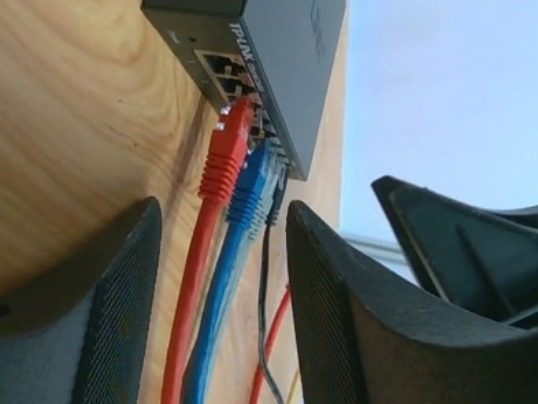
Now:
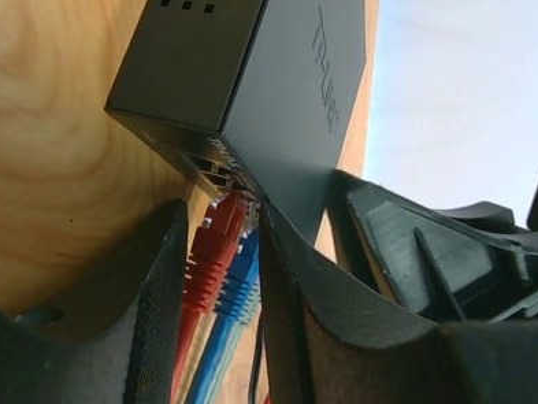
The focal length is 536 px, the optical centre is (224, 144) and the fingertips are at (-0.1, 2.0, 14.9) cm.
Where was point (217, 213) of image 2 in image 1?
[229, 117]
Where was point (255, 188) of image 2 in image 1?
[263, 88]
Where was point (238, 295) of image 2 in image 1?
[247, 203]
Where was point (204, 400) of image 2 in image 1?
[218, 314]
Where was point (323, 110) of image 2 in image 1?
[313, 37]
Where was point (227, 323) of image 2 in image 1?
[239, 231]
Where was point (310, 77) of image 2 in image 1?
out of view
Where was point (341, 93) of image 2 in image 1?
[326, 28]
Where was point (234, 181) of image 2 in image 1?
[245, 82]
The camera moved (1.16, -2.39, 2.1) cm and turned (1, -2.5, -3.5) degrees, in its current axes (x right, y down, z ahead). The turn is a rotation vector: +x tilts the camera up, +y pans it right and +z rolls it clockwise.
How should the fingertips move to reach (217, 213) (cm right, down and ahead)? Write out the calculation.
Same point in image 1: (229, 117)
Lens distortion: small
Without the rotation = (229, 117) rotated by (-1, 2.5, 3.5) degrees = (254, 127)
Disparity in y = 127 - 213 = -86 px
Pixels from centre = 127 - 144 = -17 px
Depth = (focal length * move down - pixels from centre * move ahead) / disparity = (536 * (-2.39) - (-17) * 2.1) / (-86) = (-1281.04 - (-35.7)) / (-86) = -1245.34 / (-86) = 14.5 cm
Right of the camera = (x - centre x) * depth / focal length = (217 - 224) * 14.5 / 536 = -0.2 cm
Down from the camera = (y - centre y) * depth / focal length = (213 - 144) * 14.5 / 536 = 1.9 cm
Offset = (right, down, depth) - fingertips = (-0.2, 1.9, 14.5) - (-0.1, 2.0, 14.9) = (-0.1, -0.1, -0.4) cm
If I closed now, would that point be between the fingertips? yes
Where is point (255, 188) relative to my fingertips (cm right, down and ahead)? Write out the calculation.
Same point in image 1: (263, 88)
Lens distortion: small
Without the rotation = (263, 88) rotated by (-1, 2.5, 3.5) degrees = (290, 100)
Disparity in y = 100 - 188 = -88 px
Pixels from centre = 100 - 144 = -44 px
Depth = (focal length * move down - pixels from centre * move ahead) / disparity = (536 * (-2.39) - (-44) * 2.1) / (-88) = (-1281.04 - (-92.4)) / (-88) = -1188.64 / (-88) = 13.5 cm
Right of the camera = (x - centre x) * depth / focal length = (255 - 224) * 13.5 / 536 = 0.8 cm
Down from the camera = (y - centre y) * depth / focal length = (188 - 144) * 13.5 / 536 = 1.1 cm
Offset = (right, down, depth) - fingertips = (0.8, 1.1, 13.5) - (-0.1, 2.0, 14.9) = (0.9, -0.9, -1.4) cm
If I closed now, would that point be between the fingertips? maybe
